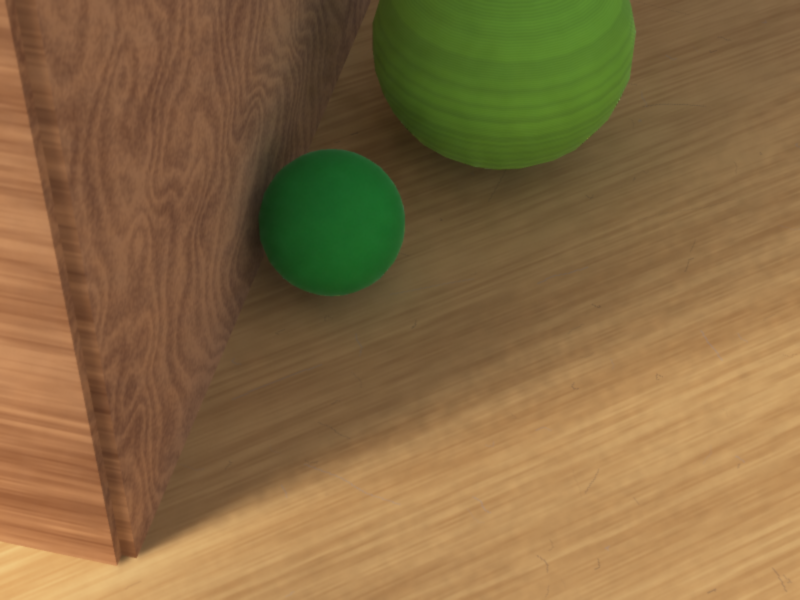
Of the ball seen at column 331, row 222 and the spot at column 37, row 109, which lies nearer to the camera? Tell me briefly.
The spot at column 37, row 109 is nearer.

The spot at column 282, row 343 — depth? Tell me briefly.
About 49.4 centimeters from the camera.

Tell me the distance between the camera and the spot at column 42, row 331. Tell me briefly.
Its depth is about 37.7 centimeters.

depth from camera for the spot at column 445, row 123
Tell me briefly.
Its depth is about 50.9 centimeters.

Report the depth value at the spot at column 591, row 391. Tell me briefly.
48.2 centimeters from the camera.

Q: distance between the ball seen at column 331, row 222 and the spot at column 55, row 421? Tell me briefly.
roughly 11.0 centimeters

